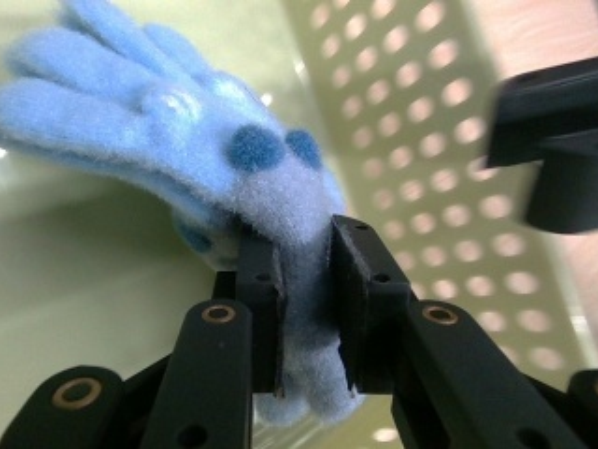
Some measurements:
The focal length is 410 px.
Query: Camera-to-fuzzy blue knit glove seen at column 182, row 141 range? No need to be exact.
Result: 8 cm
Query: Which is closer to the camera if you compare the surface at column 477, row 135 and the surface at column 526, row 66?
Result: The surface at column 477, row 135
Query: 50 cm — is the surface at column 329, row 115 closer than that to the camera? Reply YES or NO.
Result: YES
